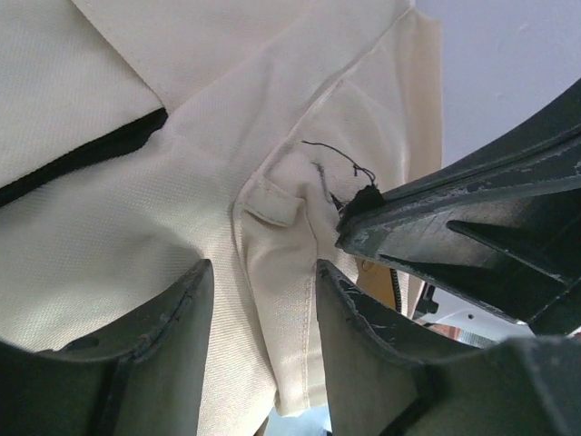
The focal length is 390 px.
distance camera to point (x=310, y=99) (cm):
18.7
camera range to point (x=531, y=169) (cm):
13.6
Euclidean point (x=531, y=169)–point (x=245, y=345) (cm):
13.6
distance from camera to point (x=473, y=186) (cm):
13.8
range offset point (x=514, y=143) behind point (x=89, y=321) (cm):
2.3
camera range to point (x=16, y=25) (cm):
11.1
